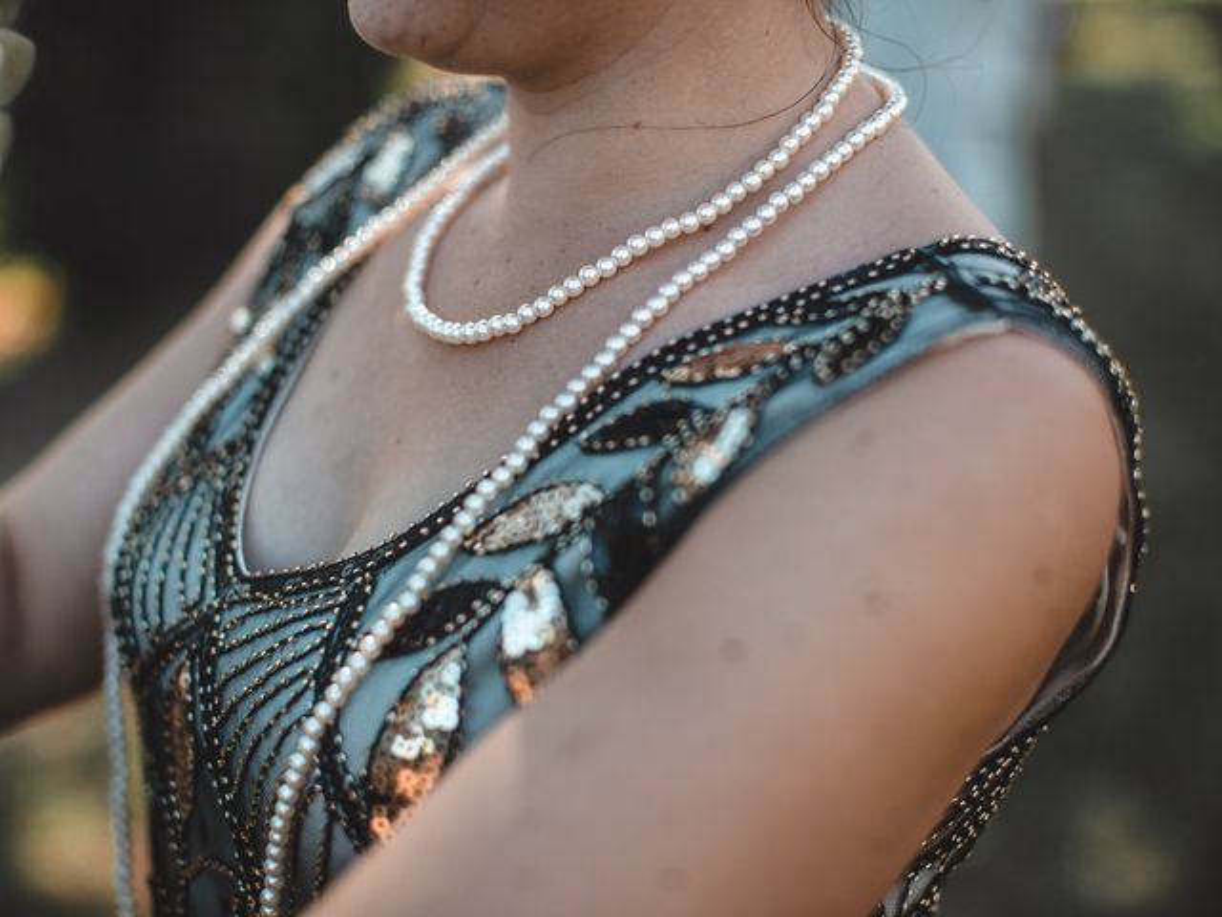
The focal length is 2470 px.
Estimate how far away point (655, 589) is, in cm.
55.3
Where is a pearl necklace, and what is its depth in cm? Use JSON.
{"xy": [621, 249], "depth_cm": 64.8}
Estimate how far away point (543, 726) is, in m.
0.55
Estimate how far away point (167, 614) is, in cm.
67.9
